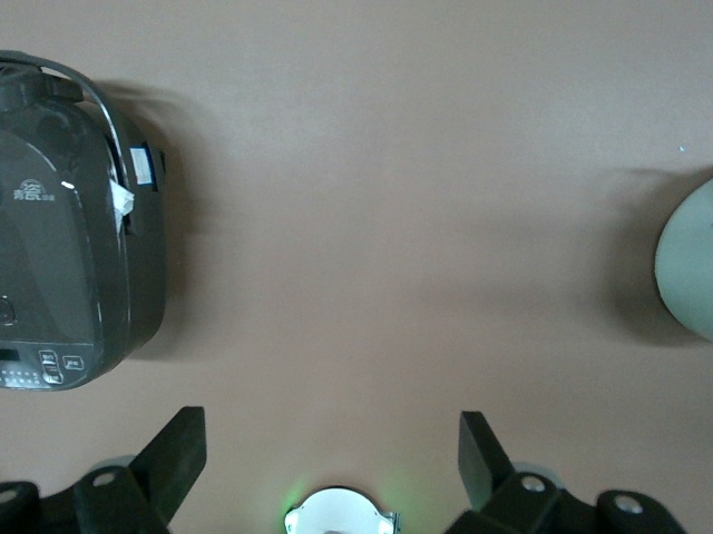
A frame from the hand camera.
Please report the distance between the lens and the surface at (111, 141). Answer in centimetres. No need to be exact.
It's roughly 48 centimetres from the lens.
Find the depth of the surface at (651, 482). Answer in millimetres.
Estimated at 702 millimetres.
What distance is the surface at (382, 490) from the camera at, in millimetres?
That's 735 millimetres.
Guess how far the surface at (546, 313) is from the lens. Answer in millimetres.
Roughly 641 millimetres from the viewpoint.
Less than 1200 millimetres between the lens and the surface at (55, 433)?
Yes
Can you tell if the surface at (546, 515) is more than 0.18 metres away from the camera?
No
